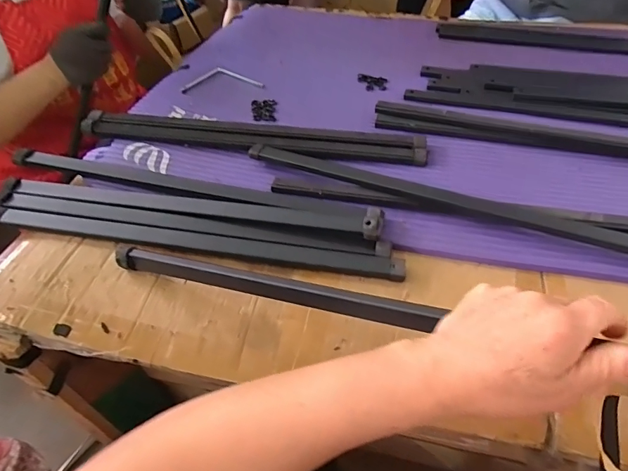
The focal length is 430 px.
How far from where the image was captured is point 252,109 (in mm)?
632

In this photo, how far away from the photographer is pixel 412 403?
0.721 feet

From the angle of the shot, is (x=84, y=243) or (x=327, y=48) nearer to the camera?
(x=84, y=243)

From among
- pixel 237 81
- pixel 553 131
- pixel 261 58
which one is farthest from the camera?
pixel 261 58

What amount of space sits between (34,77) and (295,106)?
47.8cm

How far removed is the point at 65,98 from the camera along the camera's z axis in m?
0.851

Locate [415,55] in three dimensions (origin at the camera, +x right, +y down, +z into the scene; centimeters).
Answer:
(18.0, -31.5, 73.7)

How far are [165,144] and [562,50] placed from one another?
2.303 ft

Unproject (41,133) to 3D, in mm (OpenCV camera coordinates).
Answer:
(-528, -199, 863)

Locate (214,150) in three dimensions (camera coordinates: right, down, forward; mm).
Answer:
(-128, -110, 558)

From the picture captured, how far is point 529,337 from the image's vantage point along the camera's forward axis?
0.717 feet

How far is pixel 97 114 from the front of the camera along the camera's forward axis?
60.4 cm

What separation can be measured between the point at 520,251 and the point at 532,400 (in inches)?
9.54

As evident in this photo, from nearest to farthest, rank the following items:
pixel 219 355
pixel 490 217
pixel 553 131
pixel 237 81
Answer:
pixel 219 355, pixel 490 217, pixel 553 131, pixel 237 81

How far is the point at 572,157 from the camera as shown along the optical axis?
0.506 m

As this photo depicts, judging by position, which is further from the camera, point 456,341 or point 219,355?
point 219,355

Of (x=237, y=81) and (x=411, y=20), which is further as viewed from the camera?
(x=411, y=20)

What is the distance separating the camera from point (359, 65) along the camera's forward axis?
0.725 m

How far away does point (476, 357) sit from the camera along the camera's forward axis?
0.735 ft

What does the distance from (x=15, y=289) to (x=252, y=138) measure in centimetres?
30.2

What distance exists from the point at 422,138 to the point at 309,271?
0.795ft

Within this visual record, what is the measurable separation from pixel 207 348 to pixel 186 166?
250 millimetres

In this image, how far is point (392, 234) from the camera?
0.437 m
